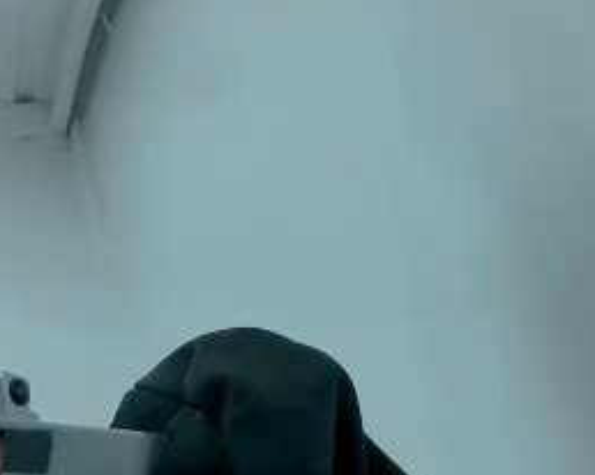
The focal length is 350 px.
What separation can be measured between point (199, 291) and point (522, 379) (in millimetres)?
1081

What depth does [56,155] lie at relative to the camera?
2.348 metres

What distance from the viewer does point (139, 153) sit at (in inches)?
65.01

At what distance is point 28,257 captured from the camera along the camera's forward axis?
193.8 cm

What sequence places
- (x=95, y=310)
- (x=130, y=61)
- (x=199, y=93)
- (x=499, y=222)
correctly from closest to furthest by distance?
(x=499, y=222) < (x=199, y=93) < (x=130, y=61) < (x=95, y=310)

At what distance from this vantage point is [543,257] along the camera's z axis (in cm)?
51.9

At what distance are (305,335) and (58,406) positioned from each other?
1.750m

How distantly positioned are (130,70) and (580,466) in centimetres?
229.1

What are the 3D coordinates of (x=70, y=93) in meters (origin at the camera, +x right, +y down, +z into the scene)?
(-1.492, -1.074, 2.204)

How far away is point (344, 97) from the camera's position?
0.819 meters

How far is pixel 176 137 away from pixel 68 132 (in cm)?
170.3

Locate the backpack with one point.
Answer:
[243,397]

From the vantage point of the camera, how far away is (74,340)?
1868 mm

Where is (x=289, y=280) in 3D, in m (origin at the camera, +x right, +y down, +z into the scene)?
(-0.022, 0.113, 0.944)

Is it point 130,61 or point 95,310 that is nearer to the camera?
point 130,61

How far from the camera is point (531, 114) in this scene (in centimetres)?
54.0

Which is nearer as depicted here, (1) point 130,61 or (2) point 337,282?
(2) point 337,282

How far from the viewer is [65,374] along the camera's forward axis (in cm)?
174.0
